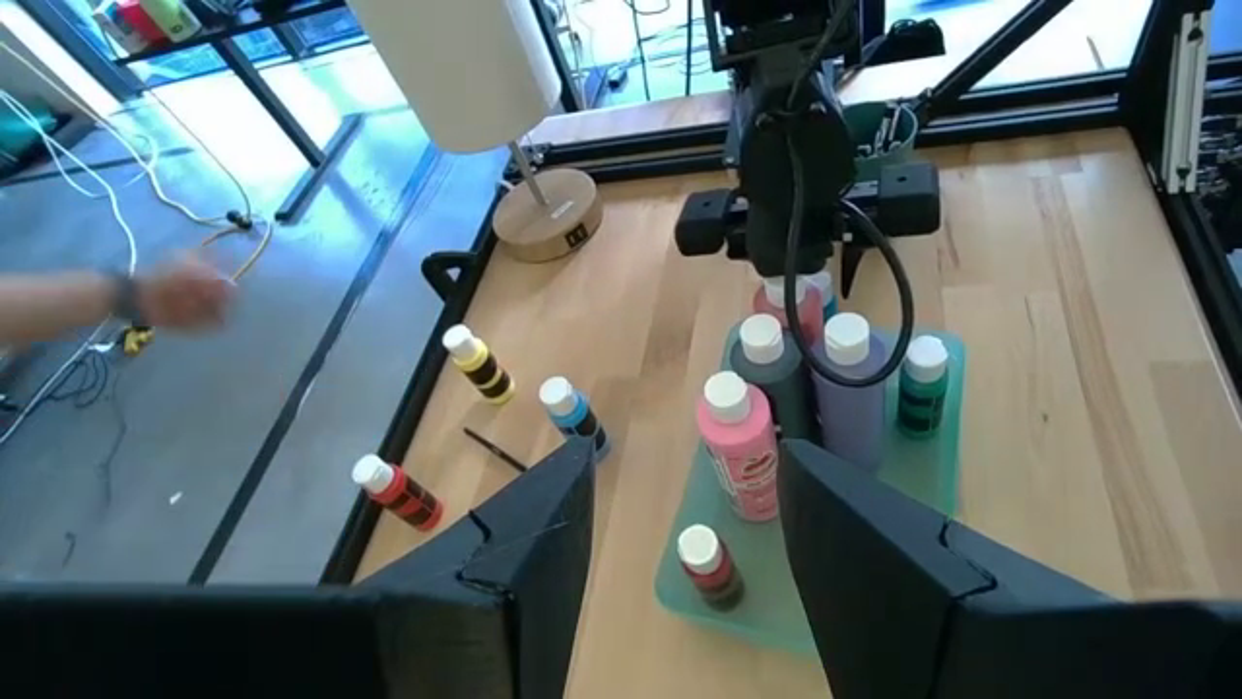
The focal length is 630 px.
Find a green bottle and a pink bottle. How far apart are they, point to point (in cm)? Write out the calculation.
Green bottle: at (924, 367), depth ~ 43.7 cm
Pink bottle: at (734, 414), depth ~ 39.7 cm
Offset in the image plane ~ 14.3 cm
Depth offset = 43.7 - 39.7 = 4.0 cm
Straight-line distance = sqrt(offset in the image plane**2 + depth offset**2) = sqrt(14.3**2 + 4.0**2) = 14.8 cm
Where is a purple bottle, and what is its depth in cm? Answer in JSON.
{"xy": [850, 350], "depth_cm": 39.2}
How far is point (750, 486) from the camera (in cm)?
45.4
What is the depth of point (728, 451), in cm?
41.4
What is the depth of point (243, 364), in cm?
224.6
